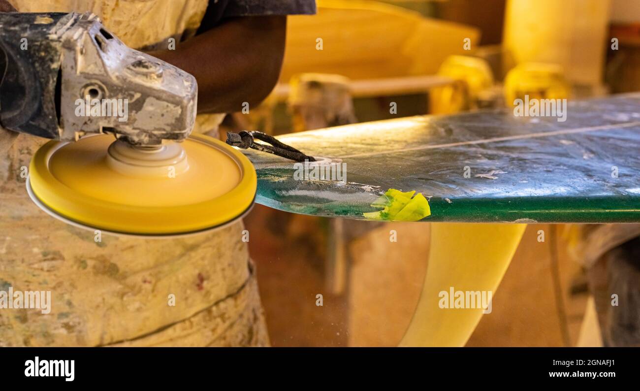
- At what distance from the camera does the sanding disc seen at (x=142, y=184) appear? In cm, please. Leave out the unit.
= 87.6
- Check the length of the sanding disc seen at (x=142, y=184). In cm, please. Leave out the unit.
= 20.0
